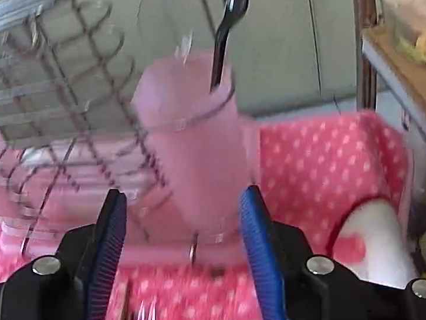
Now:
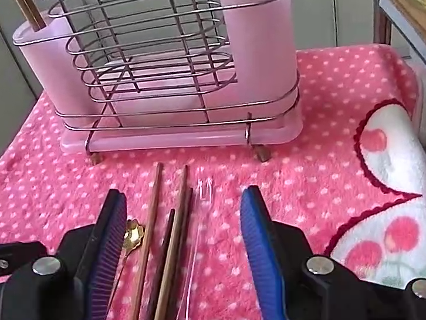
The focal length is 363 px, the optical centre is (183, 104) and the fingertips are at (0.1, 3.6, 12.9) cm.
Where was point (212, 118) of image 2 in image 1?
[150, 237]
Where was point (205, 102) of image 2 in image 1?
[141, 221]
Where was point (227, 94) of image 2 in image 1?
[165, 213]
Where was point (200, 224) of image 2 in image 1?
out of view
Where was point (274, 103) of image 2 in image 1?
[220, 224]
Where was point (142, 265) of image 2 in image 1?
out of view
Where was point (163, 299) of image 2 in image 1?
out of view
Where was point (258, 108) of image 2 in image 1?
[202, 228]
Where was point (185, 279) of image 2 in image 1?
out of view
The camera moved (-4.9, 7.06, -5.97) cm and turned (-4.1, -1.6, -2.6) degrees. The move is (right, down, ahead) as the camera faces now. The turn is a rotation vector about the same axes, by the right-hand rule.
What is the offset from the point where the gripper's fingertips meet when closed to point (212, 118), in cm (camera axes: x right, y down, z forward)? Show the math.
In image 1: (150, 237)
Lens distortion: small
With the camera's turn undone = (150, 237) rotated by (4.1, 1.6, 2.6) degrees = (156, 207)
Parallax in y = 207 - 118 = 89 px
Pixels from centre = 207 - 104 = 103 px
Depth = (focal length · move down - pixels from centre · move ahead) / parallax = (363 · 7.06 - 103 · (-5.97)) / 89 = (2562.78 - (-614.91)) / 89 = 3177.69 / 89 = 35.7 cm
Right of the camera = (x - centre x) · depth / focal length = (212 - 183) · 35.7 / 363 = 2.9 cm
Down from the camera = (y - centre y) · depth / focal length = (118 - 104) · 35.7 / 363 = 1.4 cm
Offset = (right, down, depth) - fingertips = (2.9, 1.4, 35.7) - (0.1, 3.6, 12.9) = (2.8, -2.2, 22.8) cm
If I closed now, would that point be between the fingertips? no
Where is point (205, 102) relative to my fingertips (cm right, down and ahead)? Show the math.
In image 1: (141, 221)
Lens distortion: small
With the camera's turn undone = (141, 221) rotated by (4.1, 1.6, 2.6) degrees = (147, 191)
Parallax in y = 191 - 102 = 89 px
Pixels from centre = 191 - 104 = 87 px
Depth = (focal length · move down - pixels from centre · move ahead) / parallax = (363 · 7.06 - 87 · (-5.97)) / 89 = (2562.78 - (-519.39)) / 89 = 3082.17 / 89 = 34.6 cm
Right of the camera = (x - centre x) · depth / focal length = (205 - 183) · 34.6 / 363 = 2.1 cm
Down from the camera = (y - centre y) · depth / focal length = (102 - 104) · 34.6 / 363 = -0.2 cm
Offset = (right, down, depth) - fingertips = (2.1, -0.2, 34.6) - (0.1, 3.6, 12.9) = (2.0, -3.8, 21.7) cm
If I closed now, would that point be between the fingertips? no
